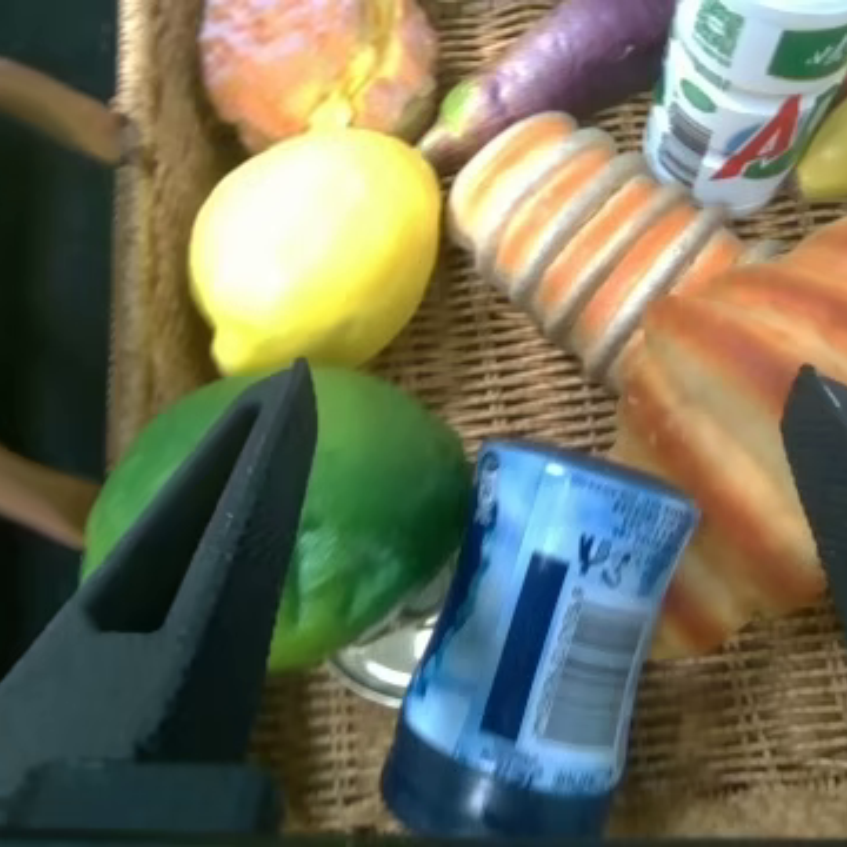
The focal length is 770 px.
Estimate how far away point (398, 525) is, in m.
0.16
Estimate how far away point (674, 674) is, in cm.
22.9
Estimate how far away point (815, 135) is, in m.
0.24
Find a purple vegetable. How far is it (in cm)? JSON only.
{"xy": [554, 85], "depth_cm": 25.1}
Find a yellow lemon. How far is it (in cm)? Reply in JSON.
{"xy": [316, 248], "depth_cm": 20.6}
